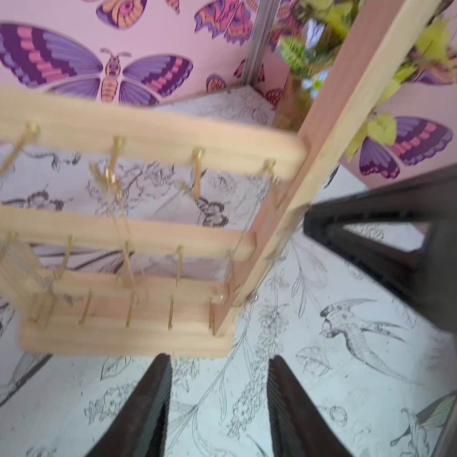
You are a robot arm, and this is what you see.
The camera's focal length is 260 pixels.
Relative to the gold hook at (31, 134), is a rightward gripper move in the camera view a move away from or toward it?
away from
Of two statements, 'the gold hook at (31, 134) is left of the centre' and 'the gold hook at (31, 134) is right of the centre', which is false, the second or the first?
the second
